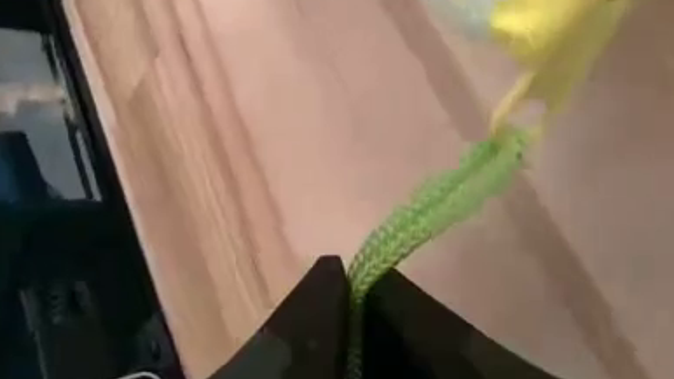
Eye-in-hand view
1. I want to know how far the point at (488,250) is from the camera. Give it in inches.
The camera is separated from the point at (488,250) by 4 inches.
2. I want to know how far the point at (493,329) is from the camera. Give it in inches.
The camera is separated from the point at (493,329) by 4 inches.
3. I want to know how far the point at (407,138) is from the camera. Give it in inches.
The camera is separated from the point at (407,138) by 5 inches.
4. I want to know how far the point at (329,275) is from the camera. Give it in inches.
The camera is separated from the point at (329,275) by 4 inches.
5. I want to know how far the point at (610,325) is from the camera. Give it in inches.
The camera is separated from the point at (610,325) by 4 inches.
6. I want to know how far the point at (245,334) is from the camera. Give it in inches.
The camera is separated from the point at (245,334) by 7 inches.
